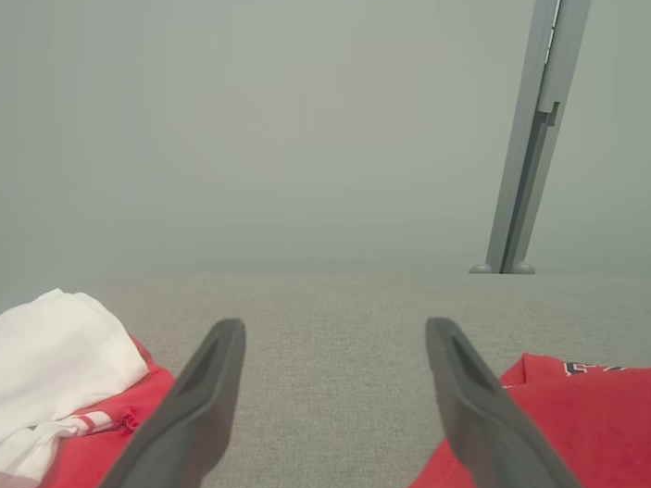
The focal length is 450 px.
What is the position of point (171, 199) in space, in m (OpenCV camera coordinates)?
(-0.244, -0.069, 0.748)

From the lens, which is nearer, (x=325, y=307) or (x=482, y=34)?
(x=325, y=307)

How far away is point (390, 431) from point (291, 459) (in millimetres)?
62

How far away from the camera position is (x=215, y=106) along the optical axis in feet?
2.261

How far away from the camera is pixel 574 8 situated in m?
0.626

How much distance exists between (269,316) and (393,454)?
0.599 ft

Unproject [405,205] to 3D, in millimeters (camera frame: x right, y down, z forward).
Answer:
(127, -61, 740)

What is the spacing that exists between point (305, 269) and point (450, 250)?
9.84 inches

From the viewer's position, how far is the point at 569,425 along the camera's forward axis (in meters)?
0.213

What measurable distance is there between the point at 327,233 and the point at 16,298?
58.3 cm

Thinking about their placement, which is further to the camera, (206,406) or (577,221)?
(577,221)

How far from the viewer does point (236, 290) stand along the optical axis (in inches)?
17.60

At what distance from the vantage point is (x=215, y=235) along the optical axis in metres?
0.772

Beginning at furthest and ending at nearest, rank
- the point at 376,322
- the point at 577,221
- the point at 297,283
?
the point at 577,221 → the point at 297,283 → the point at 376,322

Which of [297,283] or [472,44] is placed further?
[472,44]

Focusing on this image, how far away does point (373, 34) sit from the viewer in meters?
0.644

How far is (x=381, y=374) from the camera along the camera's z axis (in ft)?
1.040

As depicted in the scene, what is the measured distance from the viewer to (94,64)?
67.0 centimetres

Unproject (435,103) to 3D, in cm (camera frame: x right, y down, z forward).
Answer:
(15.8, -20.0, 67.7)

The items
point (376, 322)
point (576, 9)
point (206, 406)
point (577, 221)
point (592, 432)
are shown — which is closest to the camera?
point (206, 406)

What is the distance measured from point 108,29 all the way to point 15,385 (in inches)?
21.48

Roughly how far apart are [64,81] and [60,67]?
0.72 inches

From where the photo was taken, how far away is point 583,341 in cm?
35.0
